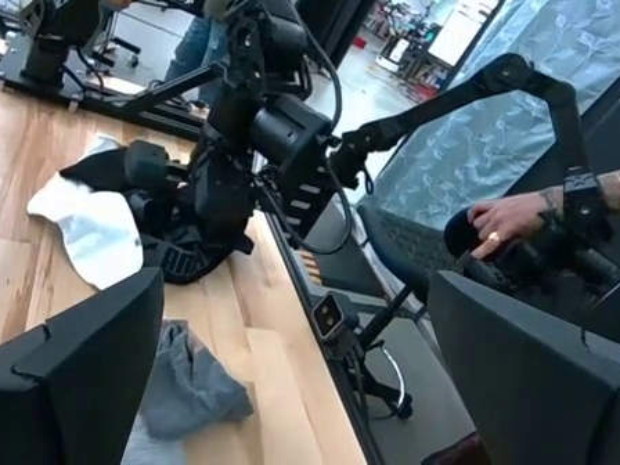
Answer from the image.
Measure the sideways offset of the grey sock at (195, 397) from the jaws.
Left by 6 centimeters.
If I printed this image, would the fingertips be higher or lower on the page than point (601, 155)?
Lower.
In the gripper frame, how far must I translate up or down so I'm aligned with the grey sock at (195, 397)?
Down by 20 centimeters.
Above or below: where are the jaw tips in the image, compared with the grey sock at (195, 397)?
Above.
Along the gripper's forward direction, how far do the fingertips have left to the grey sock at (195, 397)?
~19 centimeters.
